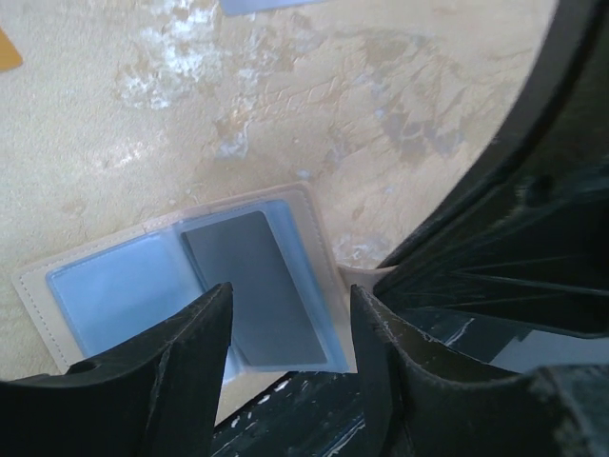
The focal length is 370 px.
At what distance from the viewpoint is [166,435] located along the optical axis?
0.255 ft

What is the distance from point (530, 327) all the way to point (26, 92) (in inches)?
9.03

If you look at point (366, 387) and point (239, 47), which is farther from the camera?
point (239, 47)

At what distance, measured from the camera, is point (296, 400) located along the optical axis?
0.237 metres

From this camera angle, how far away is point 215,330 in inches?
4.61

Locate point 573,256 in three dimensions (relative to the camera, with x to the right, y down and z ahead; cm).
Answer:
(8.4, 0.8, 11.8)

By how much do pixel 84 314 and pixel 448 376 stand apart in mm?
176

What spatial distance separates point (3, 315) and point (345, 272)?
153 mm

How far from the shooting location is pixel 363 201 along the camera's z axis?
258 millimetres

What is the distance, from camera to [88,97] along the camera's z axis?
0.174 metres

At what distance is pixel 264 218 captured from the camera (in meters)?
0.164

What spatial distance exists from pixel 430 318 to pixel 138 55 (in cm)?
26.3

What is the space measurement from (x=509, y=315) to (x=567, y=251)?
0.105 ft

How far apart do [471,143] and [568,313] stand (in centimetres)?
21.6

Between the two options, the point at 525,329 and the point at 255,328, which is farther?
the point at 525,329

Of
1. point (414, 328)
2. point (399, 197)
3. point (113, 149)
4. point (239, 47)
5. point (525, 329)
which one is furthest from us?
point (525, 329)

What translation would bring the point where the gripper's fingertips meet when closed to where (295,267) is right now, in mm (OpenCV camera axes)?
(1, -8, 20)

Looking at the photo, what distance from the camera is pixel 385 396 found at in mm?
83

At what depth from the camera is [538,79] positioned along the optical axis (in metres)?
0.104

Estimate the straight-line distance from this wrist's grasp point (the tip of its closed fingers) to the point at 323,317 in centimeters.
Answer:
3.2

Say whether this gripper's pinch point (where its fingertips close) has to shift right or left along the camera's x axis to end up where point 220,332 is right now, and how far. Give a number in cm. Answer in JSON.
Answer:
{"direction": "left", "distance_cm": 2.2}

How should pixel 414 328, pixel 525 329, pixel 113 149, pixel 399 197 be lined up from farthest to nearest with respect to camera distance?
1. pixel 525 329
2. pixel 399 197
3. pixel 113 149
4. pixel 414 328

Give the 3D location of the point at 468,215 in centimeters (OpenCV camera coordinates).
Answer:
(5.1, -0.5, 12.0)

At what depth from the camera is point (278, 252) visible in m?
0.168

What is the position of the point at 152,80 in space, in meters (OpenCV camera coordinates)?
(-0.081, -0.077, 0.188)

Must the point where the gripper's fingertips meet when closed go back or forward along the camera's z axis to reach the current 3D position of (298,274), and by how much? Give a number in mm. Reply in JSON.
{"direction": "forward", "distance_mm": 21}

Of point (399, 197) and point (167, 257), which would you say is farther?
point (399, 197)
